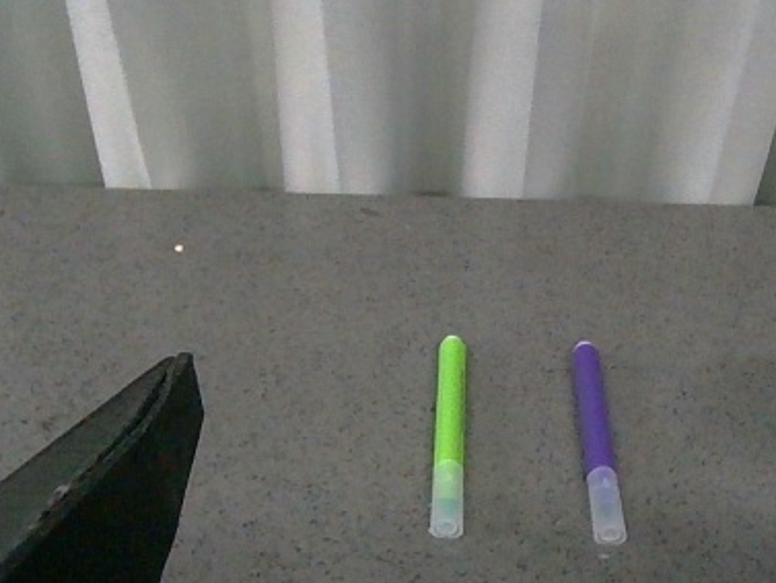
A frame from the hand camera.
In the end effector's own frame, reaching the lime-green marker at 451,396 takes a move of 0.7 centimeters left, 24.6 centimeters down and 27.0 centimeters forward.
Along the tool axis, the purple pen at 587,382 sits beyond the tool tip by 28.5 centimeters.
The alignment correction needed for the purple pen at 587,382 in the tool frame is 7.2 centimeters right and 24.9 centimeters down.
